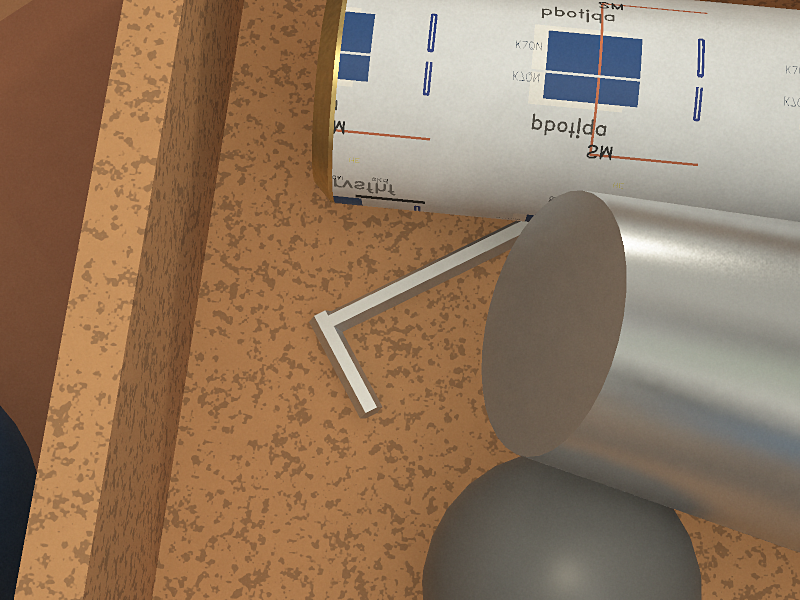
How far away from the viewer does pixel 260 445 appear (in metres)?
0.352

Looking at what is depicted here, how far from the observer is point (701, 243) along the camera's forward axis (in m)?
0.271

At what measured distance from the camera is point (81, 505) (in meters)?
0.274

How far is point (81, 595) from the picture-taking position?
0.269 metres

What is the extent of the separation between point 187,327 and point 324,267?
0.121ft

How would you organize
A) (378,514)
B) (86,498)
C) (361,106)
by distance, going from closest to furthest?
(86,498) < (361,106) < (378,514)

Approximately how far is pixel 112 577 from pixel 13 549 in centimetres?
4.5

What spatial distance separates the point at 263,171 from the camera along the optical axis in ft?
1.228

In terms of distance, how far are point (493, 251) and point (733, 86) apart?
0.072 m

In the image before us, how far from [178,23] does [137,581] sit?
0.116m

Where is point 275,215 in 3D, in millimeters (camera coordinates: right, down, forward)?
(-30, -21, 370)

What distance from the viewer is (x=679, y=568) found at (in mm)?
296

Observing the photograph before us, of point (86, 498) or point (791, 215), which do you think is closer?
point (86, 498)

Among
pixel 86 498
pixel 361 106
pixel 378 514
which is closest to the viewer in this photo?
pixel 86 498

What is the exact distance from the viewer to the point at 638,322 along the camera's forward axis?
25.9 cm

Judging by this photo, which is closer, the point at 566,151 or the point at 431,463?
the point at 566,151

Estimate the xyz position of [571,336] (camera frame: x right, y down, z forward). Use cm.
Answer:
(3.1, 0.7, 27.2)

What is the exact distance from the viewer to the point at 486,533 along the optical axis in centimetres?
29.5

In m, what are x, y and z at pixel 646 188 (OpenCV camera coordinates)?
(0.053, -0.024, 0.328)

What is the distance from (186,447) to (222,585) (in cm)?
3.3

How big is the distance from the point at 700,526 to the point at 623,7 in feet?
0.385

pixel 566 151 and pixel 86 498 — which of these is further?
pixel 566 151

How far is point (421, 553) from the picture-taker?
1.128 feet
